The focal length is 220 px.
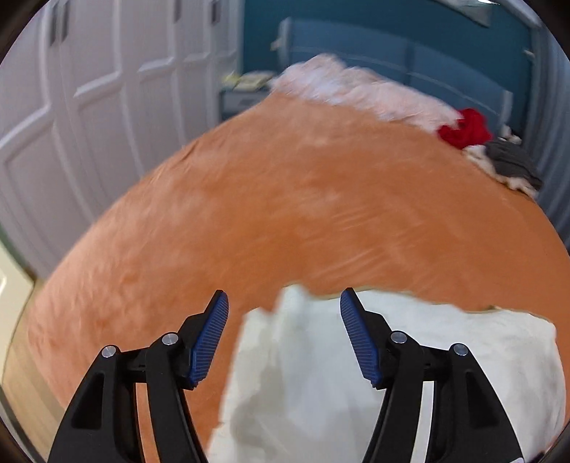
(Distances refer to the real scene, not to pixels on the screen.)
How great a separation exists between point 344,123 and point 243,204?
27.27 inches

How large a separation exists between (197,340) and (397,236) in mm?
390

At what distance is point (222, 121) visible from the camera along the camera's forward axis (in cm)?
173.6

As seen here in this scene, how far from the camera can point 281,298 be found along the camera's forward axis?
27.9 cm

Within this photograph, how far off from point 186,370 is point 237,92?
1.892 metres

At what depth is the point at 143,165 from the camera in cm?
107.2

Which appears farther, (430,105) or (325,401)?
(430,105)

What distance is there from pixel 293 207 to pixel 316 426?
347mm

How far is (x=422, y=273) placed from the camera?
31.8cm

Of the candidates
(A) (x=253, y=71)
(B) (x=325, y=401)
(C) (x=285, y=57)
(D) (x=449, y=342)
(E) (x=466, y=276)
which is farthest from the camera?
(A) (x=253, y=71)

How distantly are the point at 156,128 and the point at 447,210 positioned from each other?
1434 mm

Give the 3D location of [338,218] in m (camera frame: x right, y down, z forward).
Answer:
(0.098, -0.024, 0.403)

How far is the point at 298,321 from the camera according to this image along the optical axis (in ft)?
0.819

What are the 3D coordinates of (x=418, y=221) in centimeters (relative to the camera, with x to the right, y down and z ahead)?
(28.0, -2.2, 41.4)

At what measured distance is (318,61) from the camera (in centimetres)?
117.4

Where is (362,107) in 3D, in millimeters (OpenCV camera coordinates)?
(425, -686, 1054)

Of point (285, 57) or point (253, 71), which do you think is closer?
point (285, 57)

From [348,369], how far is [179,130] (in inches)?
61.82

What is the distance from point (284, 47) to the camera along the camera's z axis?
4.235 ft

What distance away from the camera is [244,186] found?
45.1cm

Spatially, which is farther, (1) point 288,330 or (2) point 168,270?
(2) point 168,270

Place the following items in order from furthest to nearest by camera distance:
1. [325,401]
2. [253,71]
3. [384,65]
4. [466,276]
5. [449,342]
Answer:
[253,71]
[384,65]
[466,276]
[449,342]
[325,401]

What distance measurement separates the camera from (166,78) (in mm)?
972
